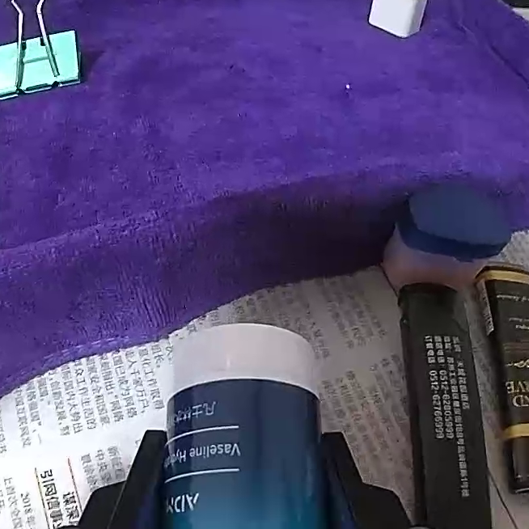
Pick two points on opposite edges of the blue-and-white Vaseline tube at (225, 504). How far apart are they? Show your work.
Real span ≈ 3.2 cm
Edges: (163, 505), (325, 503)
Span in pixels = √((325 - 163)² + (505 - 503)²) = 162 px
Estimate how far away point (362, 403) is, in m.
0.140
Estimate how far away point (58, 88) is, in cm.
20.0
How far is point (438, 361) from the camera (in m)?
0.134
